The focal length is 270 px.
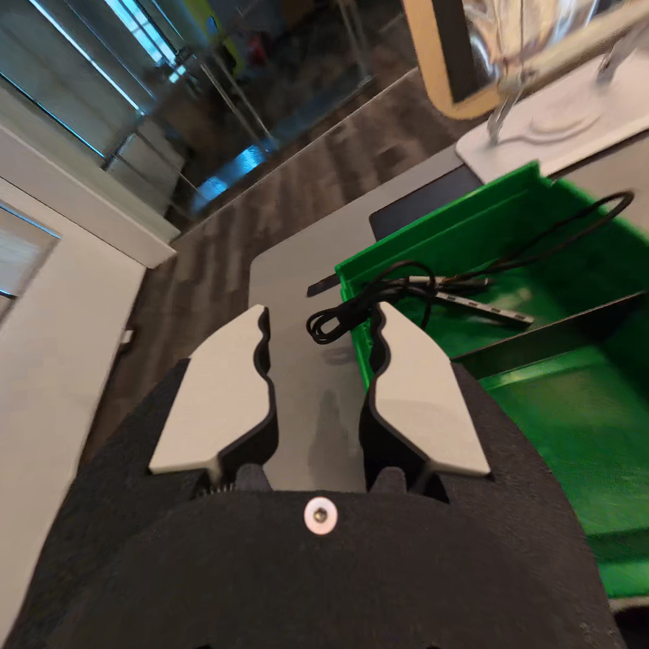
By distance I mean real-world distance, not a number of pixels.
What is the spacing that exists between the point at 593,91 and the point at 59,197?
3385 millimetres

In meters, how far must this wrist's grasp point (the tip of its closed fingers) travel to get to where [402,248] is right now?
0.195

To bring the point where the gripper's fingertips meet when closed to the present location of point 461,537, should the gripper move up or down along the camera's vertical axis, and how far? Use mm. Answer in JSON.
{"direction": "down", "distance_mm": 45}

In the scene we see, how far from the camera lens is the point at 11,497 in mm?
1607

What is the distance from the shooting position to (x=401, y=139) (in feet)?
5.846

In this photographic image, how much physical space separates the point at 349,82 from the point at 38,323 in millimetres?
3331

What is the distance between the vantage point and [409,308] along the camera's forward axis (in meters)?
0.355

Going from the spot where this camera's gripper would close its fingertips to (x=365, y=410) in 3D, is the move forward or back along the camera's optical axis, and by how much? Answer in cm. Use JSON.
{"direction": "back", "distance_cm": 6.4}

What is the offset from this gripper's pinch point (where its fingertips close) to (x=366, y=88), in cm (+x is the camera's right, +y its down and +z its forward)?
(37.2, -208.4, 227.3)

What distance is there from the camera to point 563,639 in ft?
0.122

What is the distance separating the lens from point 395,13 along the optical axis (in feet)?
9.263

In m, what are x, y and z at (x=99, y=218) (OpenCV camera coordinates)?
(-2.090, -0.983, 2.533)

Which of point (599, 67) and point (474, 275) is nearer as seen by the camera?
point (474, 275)

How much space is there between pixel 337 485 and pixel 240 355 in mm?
271

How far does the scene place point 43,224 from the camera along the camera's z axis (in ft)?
7.605

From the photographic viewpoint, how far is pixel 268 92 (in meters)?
3.889

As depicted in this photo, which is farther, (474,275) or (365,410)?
(474,275)

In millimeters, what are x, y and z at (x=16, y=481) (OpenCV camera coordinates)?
(-1861, 945, 1643)

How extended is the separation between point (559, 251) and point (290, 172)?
2.550 m

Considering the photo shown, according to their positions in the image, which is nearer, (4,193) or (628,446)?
(628,446)

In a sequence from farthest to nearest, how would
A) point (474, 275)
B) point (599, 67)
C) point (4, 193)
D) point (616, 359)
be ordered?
point (4, 193) > point (599, 67) > point (474, 275) > point (616, 359)

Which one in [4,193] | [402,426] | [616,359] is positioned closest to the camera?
[402,426]

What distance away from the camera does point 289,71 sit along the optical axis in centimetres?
387.9

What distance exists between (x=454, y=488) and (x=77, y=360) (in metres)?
2.889

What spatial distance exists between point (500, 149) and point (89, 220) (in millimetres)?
3324

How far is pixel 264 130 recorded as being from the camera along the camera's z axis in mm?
3184

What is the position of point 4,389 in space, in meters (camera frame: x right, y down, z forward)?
(-2.061, 0.419, 1.752)
